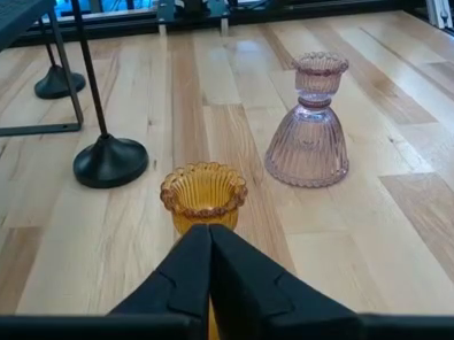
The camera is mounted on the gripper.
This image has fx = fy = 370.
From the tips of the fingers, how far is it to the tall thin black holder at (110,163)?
23.5 centimeters.
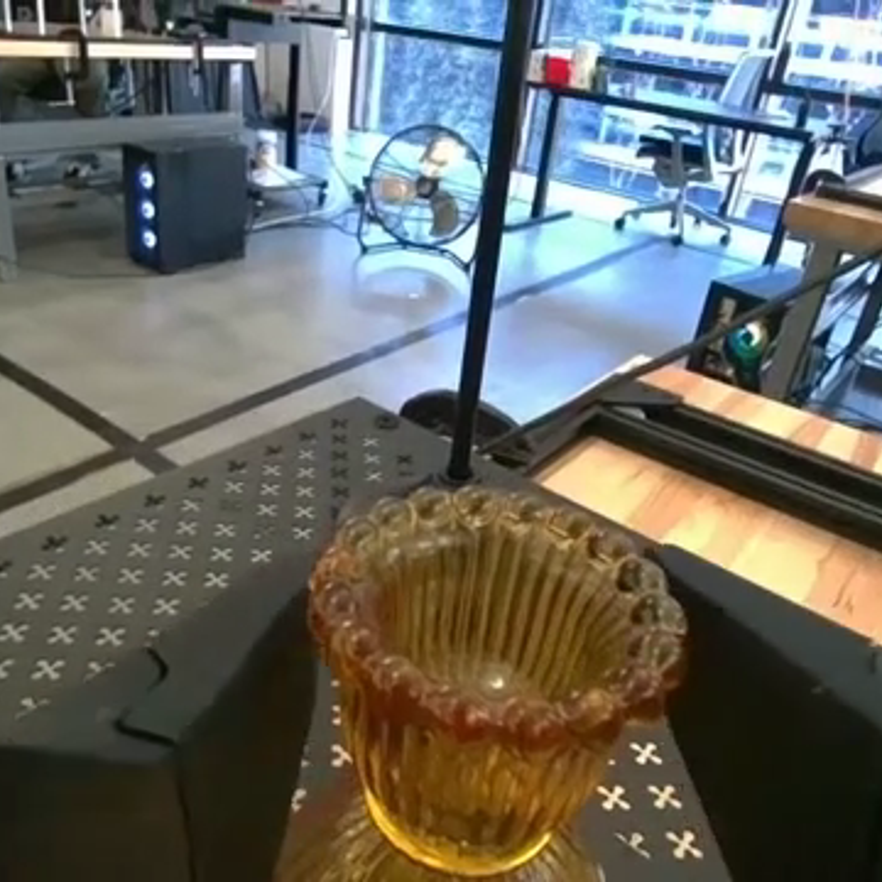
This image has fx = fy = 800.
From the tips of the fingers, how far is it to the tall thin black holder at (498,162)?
11.9 centimeters.
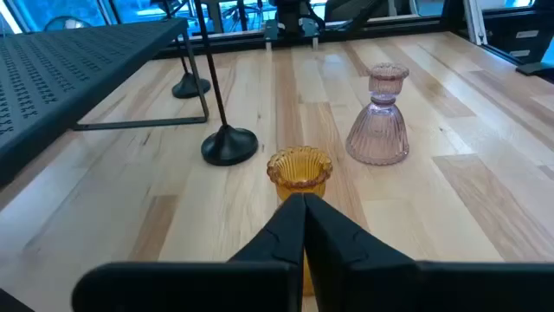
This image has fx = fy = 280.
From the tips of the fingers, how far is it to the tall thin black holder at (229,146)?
23.4 centimeters.
